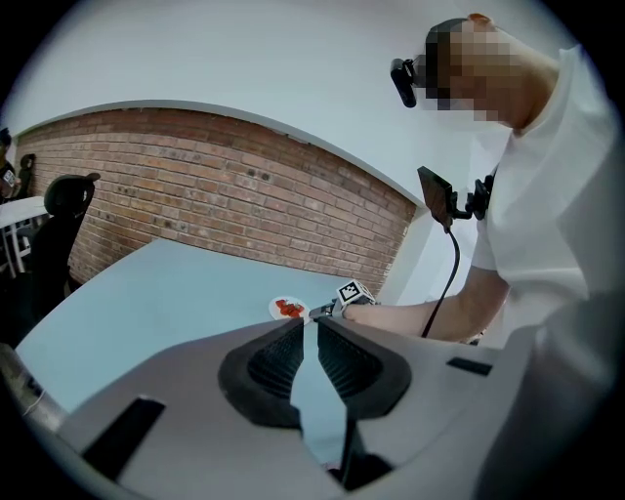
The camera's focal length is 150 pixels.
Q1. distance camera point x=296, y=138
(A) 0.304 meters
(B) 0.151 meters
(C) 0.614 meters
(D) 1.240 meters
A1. C

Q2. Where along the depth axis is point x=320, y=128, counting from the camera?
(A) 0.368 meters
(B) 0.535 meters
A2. B

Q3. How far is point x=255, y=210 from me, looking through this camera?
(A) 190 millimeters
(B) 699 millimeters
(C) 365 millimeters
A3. B

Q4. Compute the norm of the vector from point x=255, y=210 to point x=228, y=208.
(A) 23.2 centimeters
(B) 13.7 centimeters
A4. B

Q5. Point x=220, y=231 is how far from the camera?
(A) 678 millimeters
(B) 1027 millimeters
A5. A

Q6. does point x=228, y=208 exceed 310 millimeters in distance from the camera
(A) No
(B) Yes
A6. B

